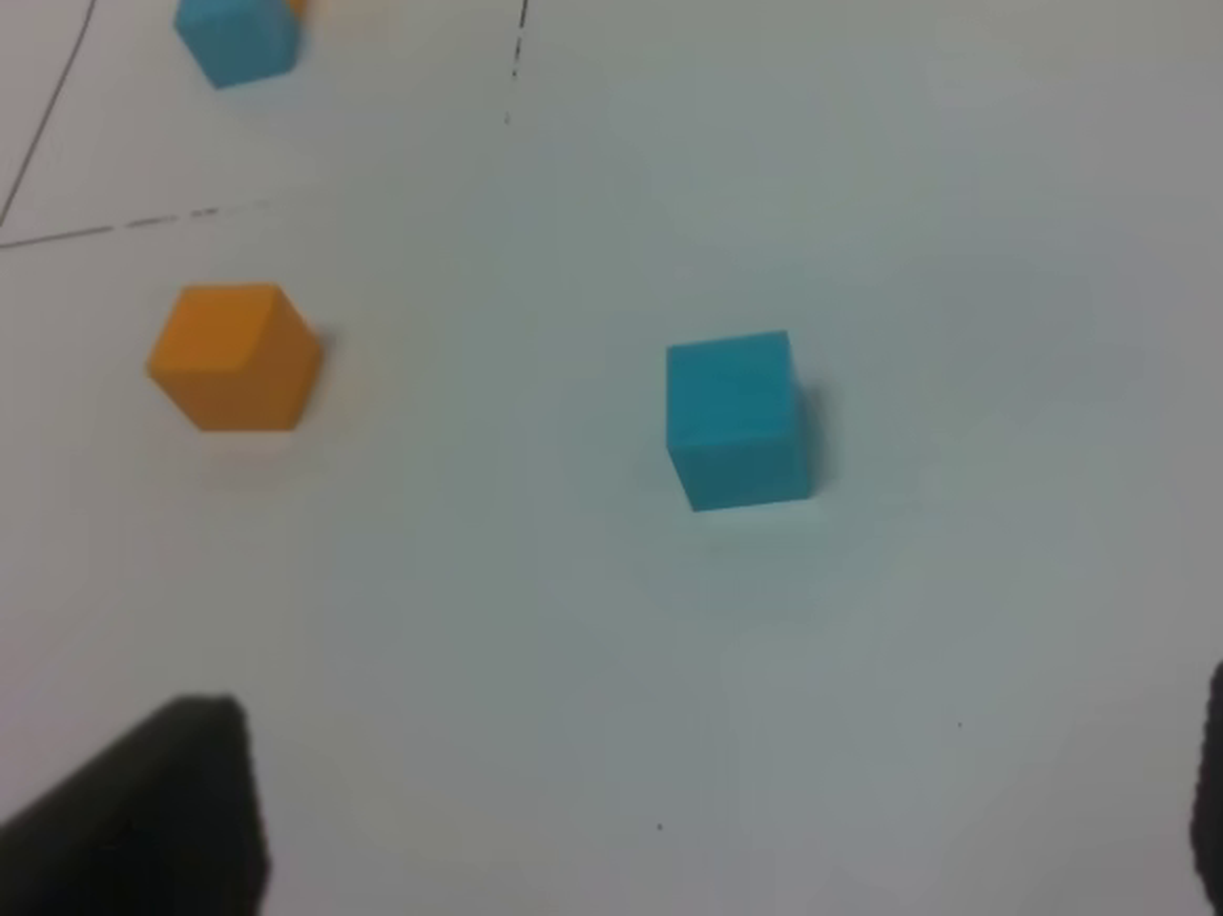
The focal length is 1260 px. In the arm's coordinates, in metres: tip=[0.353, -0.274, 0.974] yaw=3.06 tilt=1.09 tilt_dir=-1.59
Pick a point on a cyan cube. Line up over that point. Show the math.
Cyan cube: pixel (734, 423)
Going straight down, the gripper lands: below the image
Error right in the image ≈ -0.008 m
Error up in the image ≈ 0.192 m
Image right, in the arm's axes = (cos(yaw), sin(yaw)) = (cos(3.06), sin(3.06)) = (-0.997, 0.082)
Image up, in the arm's axes = (-sin(yaw), cos(yaw)) = (-0.082, -0.997)
Move = error right * image right + error up * image up = -0.008 * (-0.997, 0.082) + 0.192 * (-0.082, -0.997) = (-0.008, -0.192) m
Target = tip + move = (0.353, -0.274) + (-0.008, -0.192) = (0.345, -0.466) m
Length of the move = sqrt((-0.008)^2 + (-0.192)^2) = 0.192 m
Lined up before the move (within 0.02 m)? 0.192 >= 0.02, so no
